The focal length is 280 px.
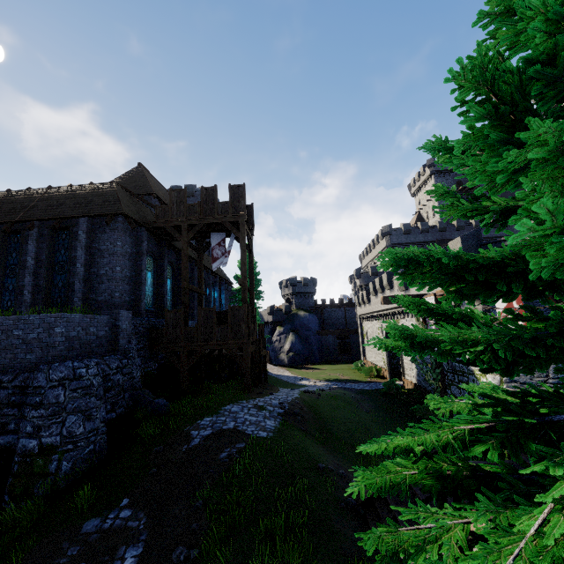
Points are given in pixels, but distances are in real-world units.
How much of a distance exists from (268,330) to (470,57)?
6125 centimetres

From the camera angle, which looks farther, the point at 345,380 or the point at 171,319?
the point at 345,380

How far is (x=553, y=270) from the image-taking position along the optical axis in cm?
210

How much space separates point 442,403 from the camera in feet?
14.5

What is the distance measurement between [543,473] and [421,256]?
2.18m

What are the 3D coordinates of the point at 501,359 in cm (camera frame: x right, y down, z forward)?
(170, 59, 218)

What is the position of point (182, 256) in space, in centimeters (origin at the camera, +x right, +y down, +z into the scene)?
(-637, -167, 1812)

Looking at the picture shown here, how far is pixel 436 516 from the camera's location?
2.04m

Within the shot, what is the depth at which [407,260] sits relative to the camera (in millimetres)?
2775

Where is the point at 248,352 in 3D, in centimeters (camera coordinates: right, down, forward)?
(-203, 420, 1691)

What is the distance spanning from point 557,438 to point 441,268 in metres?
1.70

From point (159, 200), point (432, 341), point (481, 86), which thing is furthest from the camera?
point (159, 200)

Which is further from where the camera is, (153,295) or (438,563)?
(153,295)

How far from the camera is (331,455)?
38.6 feet

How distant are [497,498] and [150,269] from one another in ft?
69.2

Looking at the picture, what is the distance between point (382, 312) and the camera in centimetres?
3409

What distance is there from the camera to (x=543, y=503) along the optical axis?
207 centimetres

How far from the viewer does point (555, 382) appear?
13773 millimetres

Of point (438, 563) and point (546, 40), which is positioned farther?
point (438, 563)

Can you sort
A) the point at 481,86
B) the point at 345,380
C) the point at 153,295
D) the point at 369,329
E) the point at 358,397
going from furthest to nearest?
the point at 369,329, the point at 345,380, the point at 358,397, the point at 153,295, the point at 481,86

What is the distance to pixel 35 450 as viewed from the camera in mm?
9312

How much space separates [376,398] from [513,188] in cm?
2665

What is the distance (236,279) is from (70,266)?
24.9 meters
